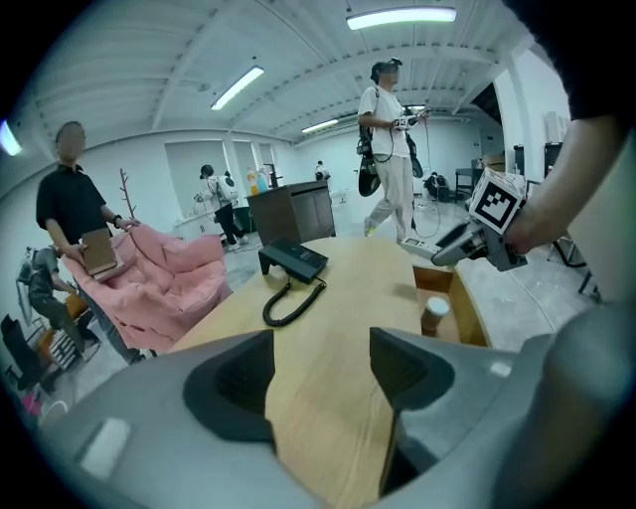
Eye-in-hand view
is the table seen at x=343, y=308 nearer to camera compared to point x=406, y=221
(yes/no)
yes
Straight-line distance, the table seen at x=343, y=308 to point x=213, y=286, in metres? Reply in plain English.
Point x=213, y=286 lies at a distance from the table seen at x=343, y=308 of about 0.61 m.
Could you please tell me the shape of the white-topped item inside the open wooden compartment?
Roughly cylindrical
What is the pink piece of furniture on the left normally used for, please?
It is normally used for sitting on.
Let me know the depth of point x=210, y=226. Use metres. Reply in plain English.
The distance between the camera and point x=210, y=226 comes out to 2.48 m.
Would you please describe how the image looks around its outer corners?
Dark, with a rounded fisheye vignette
Quick check: how far is point x=313, y=222 from point x=432, y=170, in metres? Reply in plain English.
Point x=313, y=222 and point x=432, y=170 sit about 4.85 m from each other.
